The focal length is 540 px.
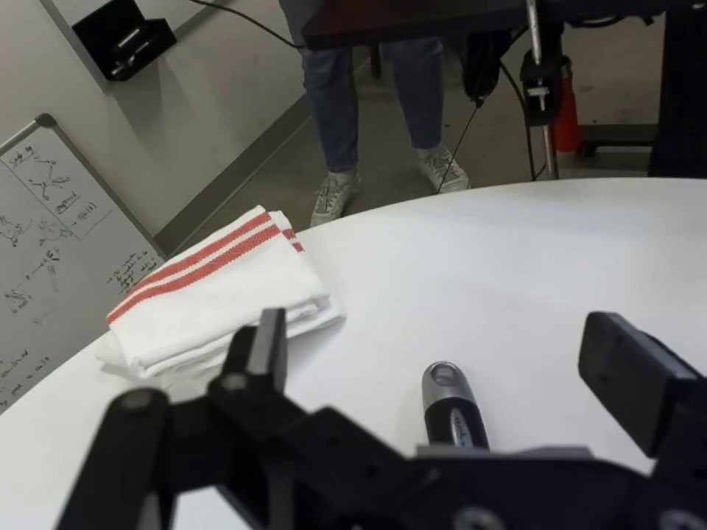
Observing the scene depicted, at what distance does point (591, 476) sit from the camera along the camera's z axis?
9.7 cm

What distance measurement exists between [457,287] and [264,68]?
1.835 m

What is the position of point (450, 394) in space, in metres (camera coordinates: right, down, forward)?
(0.049, 0.066, 0.278)

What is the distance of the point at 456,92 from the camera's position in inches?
77.10

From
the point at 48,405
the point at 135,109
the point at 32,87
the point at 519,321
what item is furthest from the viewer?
the point at 135,109

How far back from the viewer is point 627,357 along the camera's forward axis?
14.3cm

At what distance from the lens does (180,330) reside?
34.0cm

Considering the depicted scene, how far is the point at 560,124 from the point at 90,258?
149.5 centimetres

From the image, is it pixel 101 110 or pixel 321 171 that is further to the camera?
pixel 321 171

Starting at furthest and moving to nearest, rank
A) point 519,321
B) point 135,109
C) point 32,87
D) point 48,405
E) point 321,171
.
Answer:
point 321,171 > point 135,109 > point 32,87 > point 48,405 > point 519,321

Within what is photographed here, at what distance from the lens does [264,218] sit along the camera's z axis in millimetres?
407

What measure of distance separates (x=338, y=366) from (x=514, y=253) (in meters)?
0.143

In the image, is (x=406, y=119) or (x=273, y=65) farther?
(x=273, y=65)

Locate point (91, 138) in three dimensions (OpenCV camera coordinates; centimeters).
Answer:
(-76.4, -37.1, 154.4)

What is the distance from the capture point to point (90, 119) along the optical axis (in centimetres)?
152.8

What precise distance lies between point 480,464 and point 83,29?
1641 millimetres

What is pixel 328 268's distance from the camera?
0.430 meters

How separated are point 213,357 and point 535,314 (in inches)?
7.88

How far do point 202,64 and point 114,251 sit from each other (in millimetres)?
682

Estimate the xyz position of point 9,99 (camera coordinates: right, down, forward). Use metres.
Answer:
(-0.883, -0.427, 1.350)

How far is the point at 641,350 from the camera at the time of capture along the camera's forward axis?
140 millimetres

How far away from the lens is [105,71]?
4.855 ft

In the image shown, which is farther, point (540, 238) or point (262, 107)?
point (262, 107)
